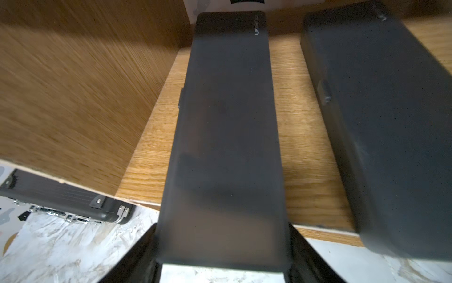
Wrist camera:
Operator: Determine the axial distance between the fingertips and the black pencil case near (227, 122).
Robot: approximately 34 mm
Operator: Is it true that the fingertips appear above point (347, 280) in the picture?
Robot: yes
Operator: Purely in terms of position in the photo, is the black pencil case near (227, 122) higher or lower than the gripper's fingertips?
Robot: higher
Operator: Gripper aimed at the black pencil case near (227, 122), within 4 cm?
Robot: no
